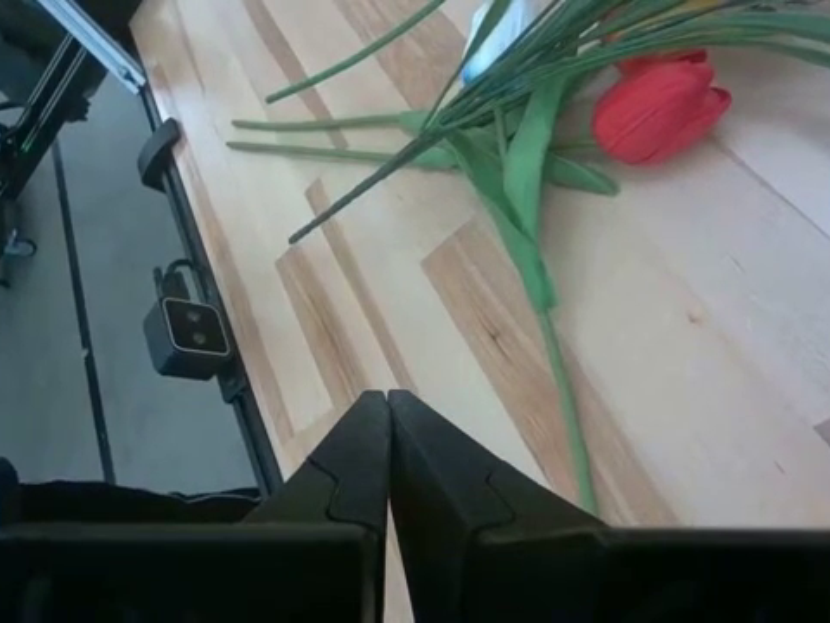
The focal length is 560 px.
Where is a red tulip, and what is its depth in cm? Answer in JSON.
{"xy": [659, 111], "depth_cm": 21.3}
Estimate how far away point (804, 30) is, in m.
0.185
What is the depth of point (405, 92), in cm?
33.6
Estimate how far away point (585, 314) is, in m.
0.245
